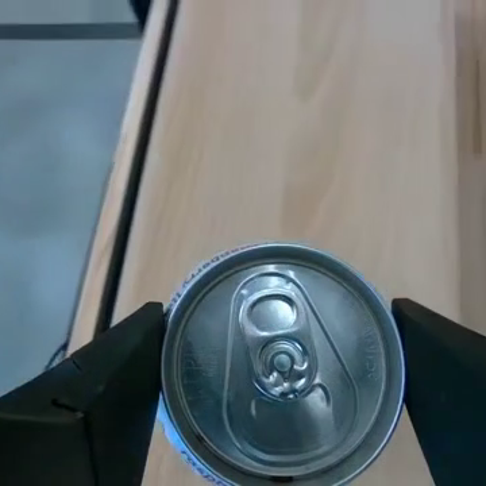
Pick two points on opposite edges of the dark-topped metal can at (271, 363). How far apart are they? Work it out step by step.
Real size: about 5.0 cm
Edges: (162, 363), (402, 363)
Size in pixels = 402 - 162 = 240 px
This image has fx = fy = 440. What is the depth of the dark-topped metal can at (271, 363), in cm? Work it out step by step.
Depth = focal length * real size / size in pixels = 440 * 5.0 / 240 = 9.2 cm
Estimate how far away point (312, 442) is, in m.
0.087
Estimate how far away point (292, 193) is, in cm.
26.8
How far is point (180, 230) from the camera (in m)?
0.271
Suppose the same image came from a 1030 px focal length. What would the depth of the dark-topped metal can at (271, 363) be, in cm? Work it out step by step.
Depth = focal length * real size / size in pixels = 1030 * 5.0 / 240 = 21.5 cm
